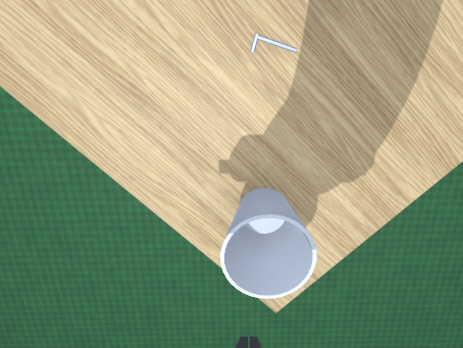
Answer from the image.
State whether the hex key at 270,42 appears left or right of the gripper.
=> right
For this image, determine the depth of the spot at pixel 308,206. I need it in cm. Number only.
=> 35.1
Q: how far are the fingertips from the spot at pixel 257,109 in cm? Number only.
=> 21.1
